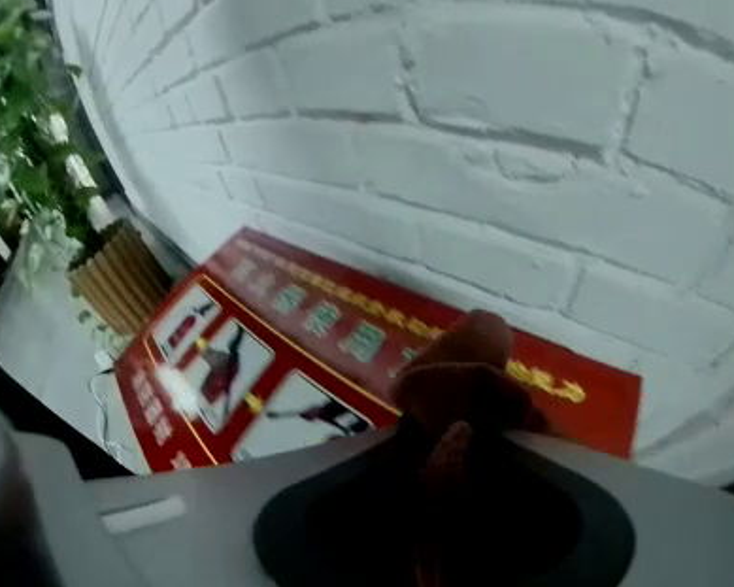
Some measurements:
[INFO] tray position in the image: Not found
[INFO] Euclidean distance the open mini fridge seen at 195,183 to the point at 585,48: Can't see any open mini fridge
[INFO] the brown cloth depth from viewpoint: 10 centimetres
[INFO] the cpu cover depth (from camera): Not in view
